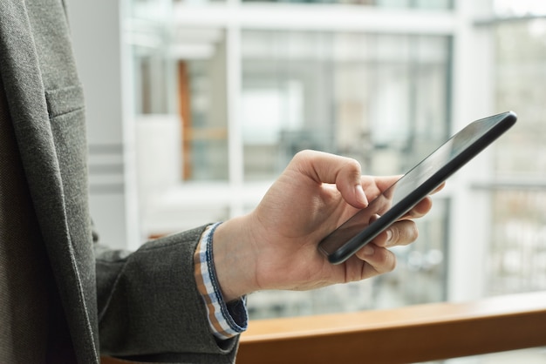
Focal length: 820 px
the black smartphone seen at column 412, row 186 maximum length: 136 millimeters
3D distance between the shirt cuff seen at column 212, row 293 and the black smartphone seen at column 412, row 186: 155 millimeters
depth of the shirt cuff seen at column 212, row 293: 542 millimeters
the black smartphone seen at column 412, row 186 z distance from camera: 474 millimeters
